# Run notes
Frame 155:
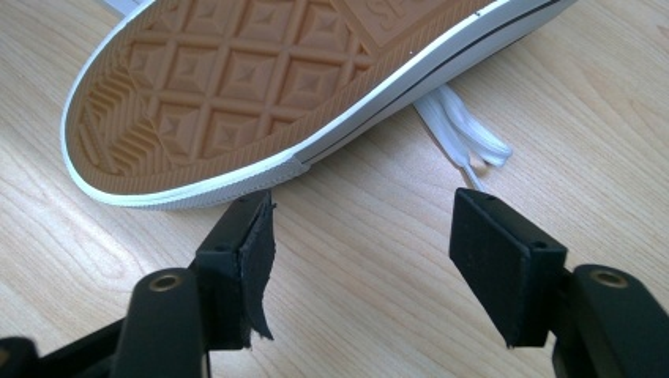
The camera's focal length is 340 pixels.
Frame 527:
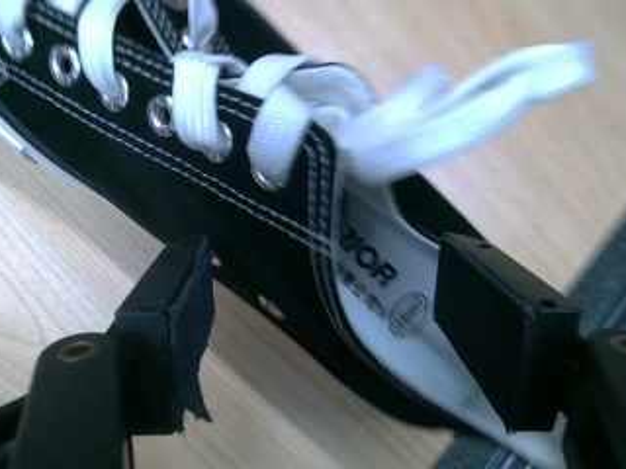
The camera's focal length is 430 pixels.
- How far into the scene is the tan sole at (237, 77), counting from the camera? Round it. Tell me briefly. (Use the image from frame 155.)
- 5 inches from the camera.
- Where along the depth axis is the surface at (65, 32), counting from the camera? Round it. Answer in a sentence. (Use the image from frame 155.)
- I'd say 7 inches.
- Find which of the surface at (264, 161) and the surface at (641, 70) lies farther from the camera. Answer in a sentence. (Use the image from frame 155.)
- I'd go with the surface at (641, 70).
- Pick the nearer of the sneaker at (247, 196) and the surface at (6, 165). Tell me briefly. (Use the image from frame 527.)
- The sneaker at (247, 196), I think.
